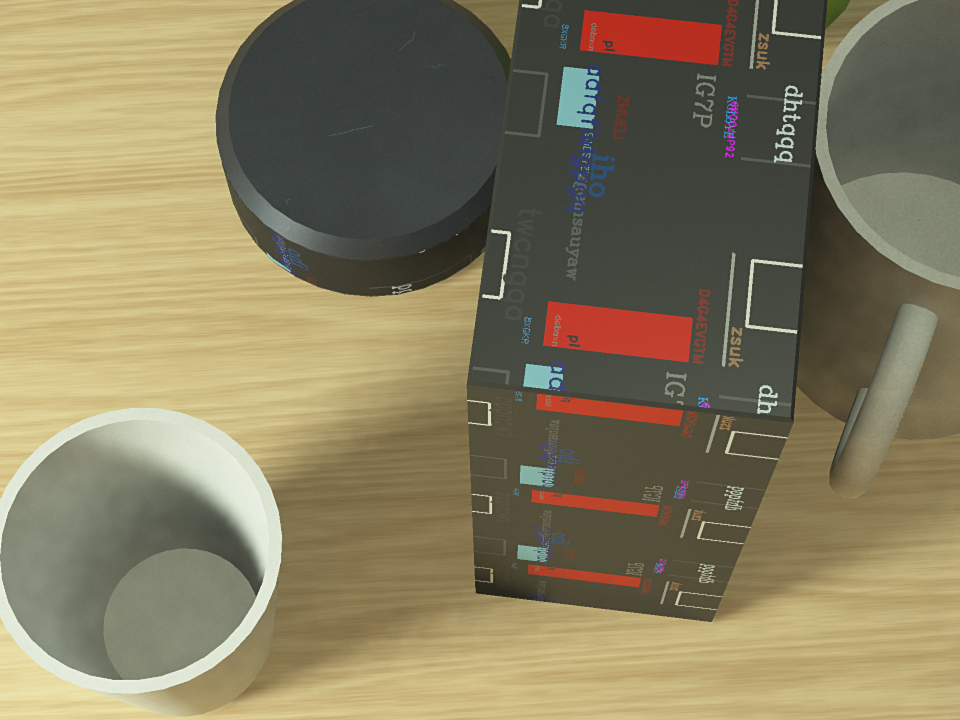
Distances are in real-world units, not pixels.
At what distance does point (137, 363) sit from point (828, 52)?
0.220 metres

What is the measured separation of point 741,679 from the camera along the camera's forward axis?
56.3cm

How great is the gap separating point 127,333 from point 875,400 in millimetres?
216

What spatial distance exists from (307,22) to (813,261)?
6.33 inches

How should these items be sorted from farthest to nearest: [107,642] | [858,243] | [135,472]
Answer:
1. [107,642]
2. [135,472]
3. [858,243]

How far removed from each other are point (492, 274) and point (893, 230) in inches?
8.48

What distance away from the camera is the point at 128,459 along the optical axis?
0.520m

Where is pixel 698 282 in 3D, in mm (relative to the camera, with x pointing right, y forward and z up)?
(43, 419, 15)

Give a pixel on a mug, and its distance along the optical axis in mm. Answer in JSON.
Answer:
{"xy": [913, 210], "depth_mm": 604}

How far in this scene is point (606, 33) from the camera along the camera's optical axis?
1.439ft

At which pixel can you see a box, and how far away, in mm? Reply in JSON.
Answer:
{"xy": [641, 296], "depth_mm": 418}

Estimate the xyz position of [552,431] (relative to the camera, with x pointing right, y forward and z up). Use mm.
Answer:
(15, 433, -14)

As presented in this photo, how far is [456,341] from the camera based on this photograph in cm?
59.6

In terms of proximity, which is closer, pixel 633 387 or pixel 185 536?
pixel 633 387

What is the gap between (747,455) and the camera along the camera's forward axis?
432 millimetres

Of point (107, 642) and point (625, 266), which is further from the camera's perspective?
point (107, 642)

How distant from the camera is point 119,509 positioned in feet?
1.775

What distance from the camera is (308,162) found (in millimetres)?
577

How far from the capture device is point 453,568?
574 millimetres
